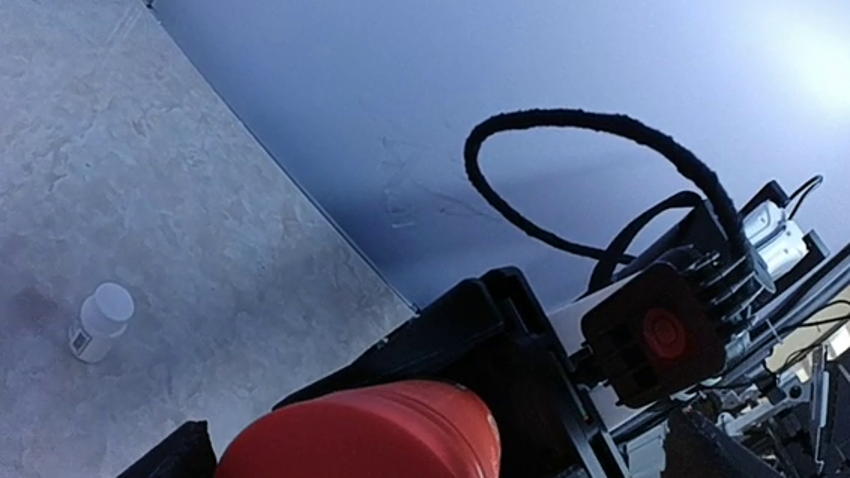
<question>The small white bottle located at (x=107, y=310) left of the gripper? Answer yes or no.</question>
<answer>Yes</answer>
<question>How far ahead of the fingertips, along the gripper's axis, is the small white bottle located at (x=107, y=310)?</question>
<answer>6.3 in</answer>
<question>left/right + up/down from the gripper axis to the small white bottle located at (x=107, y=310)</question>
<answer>Left by 8.0 in, down by 4.1 in</answer>
